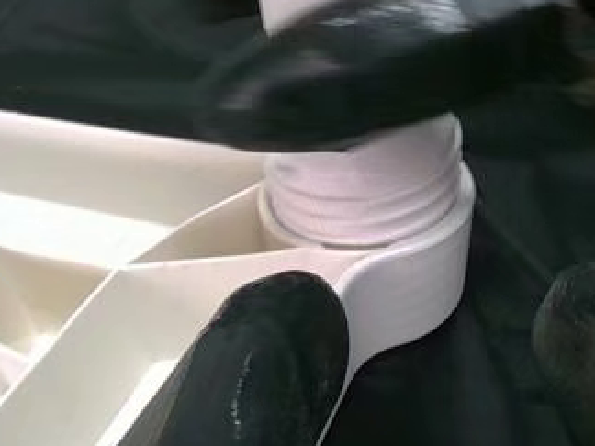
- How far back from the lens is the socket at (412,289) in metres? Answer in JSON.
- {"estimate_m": 0.173}
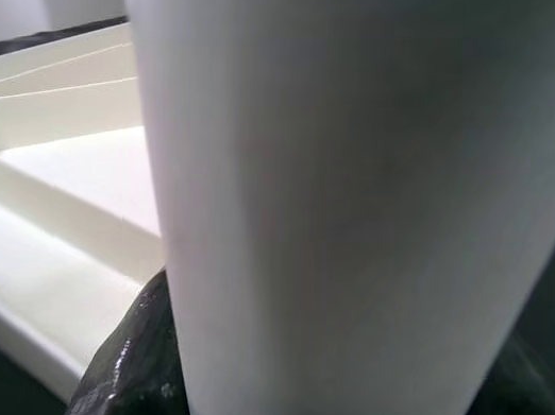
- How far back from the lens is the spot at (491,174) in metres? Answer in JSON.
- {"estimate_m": 0.049}
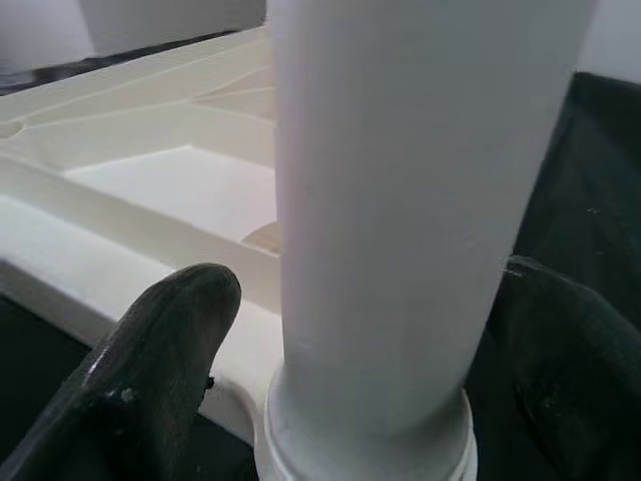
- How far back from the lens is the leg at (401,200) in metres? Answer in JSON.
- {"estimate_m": 0.055}
